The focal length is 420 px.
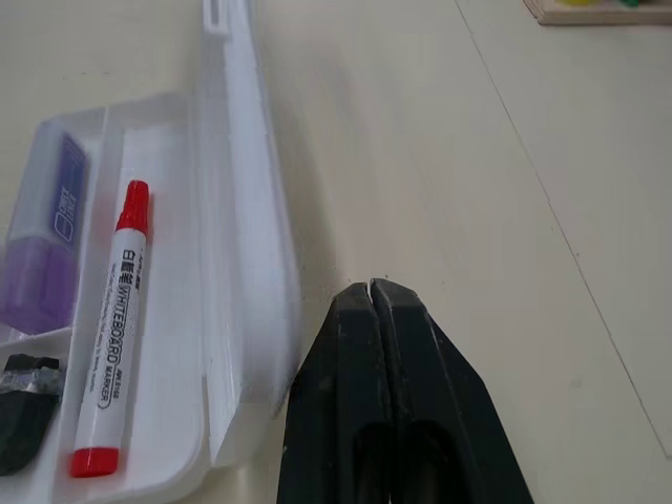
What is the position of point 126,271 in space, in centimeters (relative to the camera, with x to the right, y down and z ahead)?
(-8.6, 0.8, 17.4)

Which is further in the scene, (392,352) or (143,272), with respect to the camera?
(143,272)

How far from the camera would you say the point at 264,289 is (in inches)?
3.01

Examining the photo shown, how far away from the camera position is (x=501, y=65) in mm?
313

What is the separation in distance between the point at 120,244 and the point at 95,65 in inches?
6.50

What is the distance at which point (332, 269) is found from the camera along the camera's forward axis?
20.4 cm

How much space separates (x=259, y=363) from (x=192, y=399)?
0.11 meters

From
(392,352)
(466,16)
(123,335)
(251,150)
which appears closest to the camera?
(392,352)

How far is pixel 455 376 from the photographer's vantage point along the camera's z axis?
0.07m

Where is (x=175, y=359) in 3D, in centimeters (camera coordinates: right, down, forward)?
(-6.4, 4.5, 17.2)

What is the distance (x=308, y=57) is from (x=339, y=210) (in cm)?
13.8

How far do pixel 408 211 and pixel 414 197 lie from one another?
1.1 centimetres

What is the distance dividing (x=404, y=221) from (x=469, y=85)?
0.461 feet

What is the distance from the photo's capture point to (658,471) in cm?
17.1

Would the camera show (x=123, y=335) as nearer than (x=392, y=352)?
No

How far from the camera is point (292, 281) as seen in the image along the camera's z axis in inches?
3.08

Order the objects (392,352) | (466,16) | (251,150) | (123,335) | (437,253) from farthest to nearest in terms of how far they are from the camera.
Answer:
(466,16) > (437,253) > (123,335) > (251,150) > (392,352)

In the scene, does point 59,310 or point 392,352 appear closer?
point 392,352

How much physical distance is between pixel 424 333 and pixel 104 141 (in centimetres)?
21.7

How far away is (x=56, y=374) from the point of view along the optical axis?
0.16 meters

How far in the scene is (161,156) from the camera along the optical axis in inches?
8.92

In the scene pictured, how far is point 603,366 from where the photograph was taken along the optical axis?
0.19 m

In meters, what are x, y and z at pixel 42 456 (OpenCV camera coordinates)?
(-0.105, 0.075, 0.149)
